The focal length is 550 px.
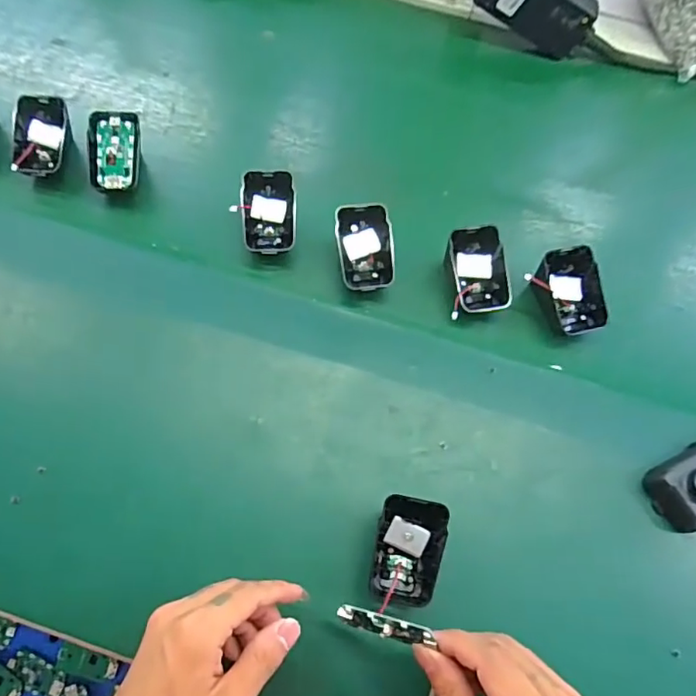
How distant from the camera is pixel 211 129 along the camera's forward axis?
0.547 meters

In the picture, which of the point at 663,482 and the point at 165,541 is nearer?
the point at 165,541

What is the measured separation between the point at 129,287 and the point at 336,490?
0.777 feet

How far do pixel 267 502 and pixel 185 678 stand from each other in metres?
0.143

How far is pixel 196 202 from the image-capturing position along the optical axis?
0.502 metres

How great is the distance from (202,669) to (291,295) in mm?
293

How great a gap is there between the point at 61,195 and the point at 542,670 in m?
0.530

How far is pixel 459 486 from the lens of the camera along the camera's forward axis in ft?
1.322

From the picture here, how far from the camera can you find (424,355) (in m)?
0.447

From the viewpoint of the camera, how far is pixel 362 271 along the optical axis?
1.539 feet

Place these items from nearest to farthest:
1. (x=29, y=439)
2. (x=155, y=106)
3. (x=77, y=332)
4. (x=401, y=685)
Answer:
(x=401, y=685) < (x=29, y=439) < (x=77, y=332) < (x=155, y=106)

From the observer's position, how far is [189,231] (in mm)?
485

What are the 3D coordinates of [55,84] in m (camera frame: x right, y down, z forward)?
(-0.288, -0.256, 0.545)

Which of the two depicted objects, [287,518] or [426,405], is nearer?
[287,518]

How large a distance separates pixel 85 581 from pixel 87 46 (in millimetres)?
530

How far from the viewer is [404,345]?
45.1 cm

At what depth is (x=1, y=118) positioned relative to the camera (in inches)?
20.48

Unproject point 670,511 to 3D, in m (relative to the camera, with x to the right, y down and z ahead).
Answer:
(0.228, 0.119, 0.402)

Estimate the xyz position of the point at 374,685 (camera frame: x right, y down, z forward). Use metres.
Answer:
(0.018, 0.221, 0.339)

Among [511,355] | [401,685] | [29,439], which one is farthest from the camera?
[511,355]

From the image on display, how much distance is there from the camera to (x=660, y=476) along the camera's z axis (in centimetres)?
40.7

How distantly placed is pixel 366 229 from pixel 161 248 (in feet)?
0.578
